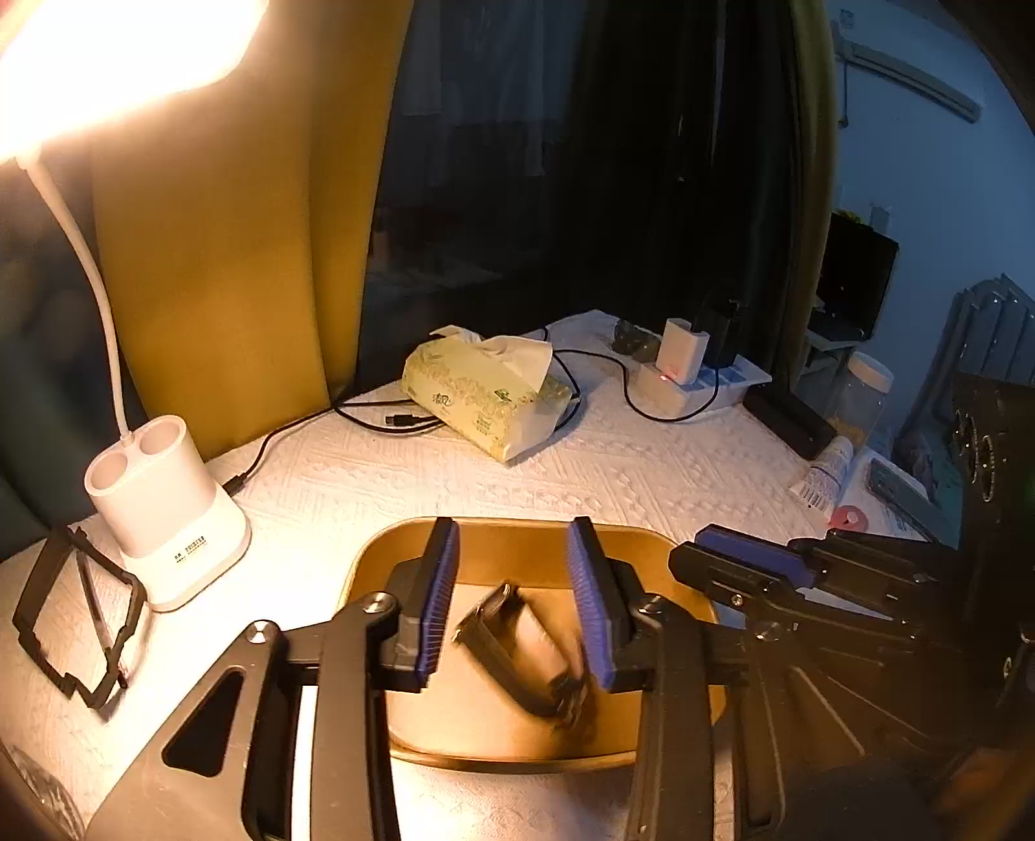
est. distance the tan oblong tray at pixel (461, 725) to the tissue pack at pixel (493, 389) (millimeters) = 221
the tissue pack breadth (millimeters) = 121
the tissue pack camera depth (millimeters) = 292
